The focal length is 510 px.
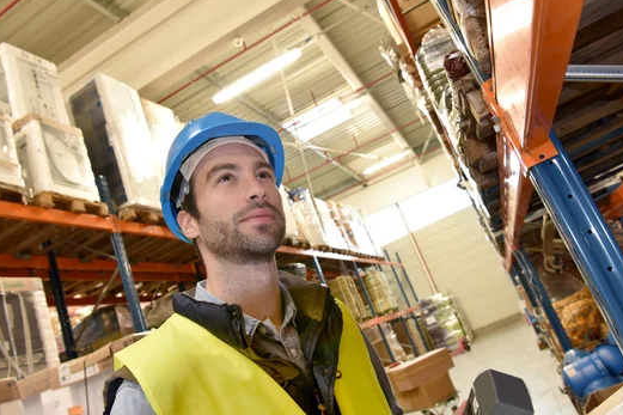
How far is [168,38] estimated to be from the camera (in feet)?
23.3

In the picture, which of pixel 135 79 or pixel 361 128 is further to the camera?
pixel 361 128

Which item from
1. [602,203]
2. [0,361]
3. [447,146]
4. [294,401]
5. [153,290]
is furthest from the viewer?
[153,290]

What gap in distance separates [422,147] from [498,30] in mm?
16339

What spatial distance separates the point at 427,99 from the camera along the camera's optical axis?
184 inches

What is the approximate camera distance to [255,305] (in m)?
1.78

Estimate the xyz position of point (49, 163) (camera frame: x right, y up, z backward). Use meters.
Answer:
(-2.23, 0.38, -4.31)

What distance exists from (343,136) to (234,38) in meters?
8.06

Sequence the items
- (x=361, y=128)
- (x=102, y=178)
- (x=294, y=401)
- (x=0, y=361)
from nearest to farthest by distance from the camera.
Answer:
1. (x=294, y=401)
2. (x=0, y=361)
3. (x=102, y=178)
4. (x=361, y=128)

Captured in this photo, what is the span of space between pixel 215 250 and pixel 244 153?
43 cm

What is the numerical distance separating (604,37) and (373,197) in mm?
15820

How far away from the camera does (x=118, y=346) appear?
333cm

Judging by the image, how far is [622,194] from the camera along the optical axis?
267 inches

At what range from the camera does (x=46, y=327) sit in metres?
4.17

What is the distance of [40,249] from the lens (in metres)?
5.39

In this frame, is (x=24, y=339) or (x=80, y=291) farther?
(x=80, y=291)

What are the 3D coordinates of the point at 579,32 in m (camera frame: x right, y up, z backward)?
(1.28, 0.83, -2.44)

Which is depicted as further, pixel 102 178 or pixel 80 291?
pixel 80 291

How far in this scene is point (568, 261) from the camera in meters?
8.24

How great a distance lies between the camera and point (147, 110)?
593cm

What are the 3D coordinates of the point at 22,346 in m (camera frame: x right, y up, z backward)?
(-2.27, -1.09, -3.96)

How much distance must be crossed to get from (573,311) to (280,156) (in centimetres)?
547

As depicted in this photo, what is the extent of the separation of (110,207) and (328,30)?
6.48m
